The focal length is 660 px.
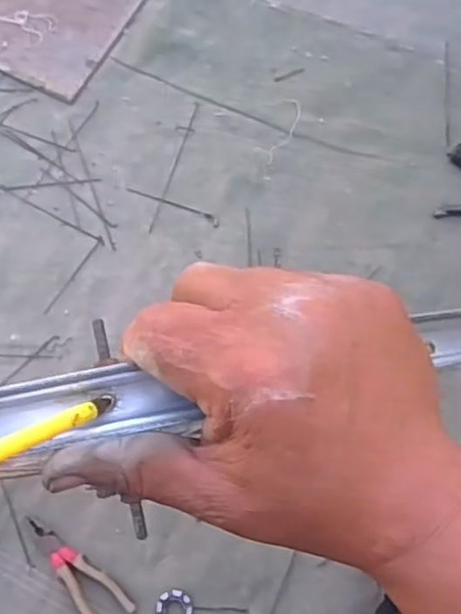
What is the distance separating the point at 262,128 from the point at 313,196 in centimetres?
13.1

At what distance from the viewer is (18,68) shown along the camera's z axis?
1.010m

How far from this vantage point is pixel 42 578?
737 millimetres

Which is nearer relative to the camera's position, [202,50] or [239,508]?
[239,508]

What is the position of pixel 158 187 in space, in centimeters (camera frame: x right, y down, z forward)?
(-10.2, -16.4, 94.1)

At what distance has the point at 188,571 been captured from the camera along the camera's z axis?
0.734 m

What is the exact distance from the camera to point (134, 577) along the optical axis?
735 millimetres

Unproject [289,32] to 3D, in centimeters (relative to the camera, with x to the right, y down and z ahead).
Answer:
(8.5, -39.8, 103.0)

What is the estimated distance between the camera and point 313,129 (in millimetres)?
972

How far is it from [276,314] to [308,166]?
769 millimetres

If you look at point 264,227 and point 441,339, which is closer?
point 441,339

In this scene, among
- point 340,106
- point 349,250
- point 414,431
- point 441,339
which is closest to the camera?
point 414,431

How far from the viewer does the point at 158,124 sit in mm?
983

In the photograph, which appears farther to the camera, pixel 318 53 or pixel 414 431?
pixel 318 53

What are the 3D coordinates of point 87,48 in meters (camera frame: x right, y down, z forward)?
(-0.212, -0.375, 1.012)

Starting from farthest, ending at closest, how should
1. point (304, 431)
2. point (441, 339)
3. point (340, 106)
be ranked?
point (340, 106)
point (441, 339)
point (304, 431)

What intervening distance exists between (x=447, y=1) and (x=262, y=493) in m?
1.032

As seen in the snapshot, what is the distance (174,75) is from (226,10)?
133mm

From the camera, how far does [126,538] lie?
0.754 m

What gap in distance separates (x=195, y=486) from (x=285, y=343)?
0.058 metres

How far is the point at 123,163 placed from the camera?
960mm

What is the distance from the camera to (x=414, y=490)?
0.682ft

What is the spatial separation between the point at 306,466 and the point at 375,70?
2.976 ft
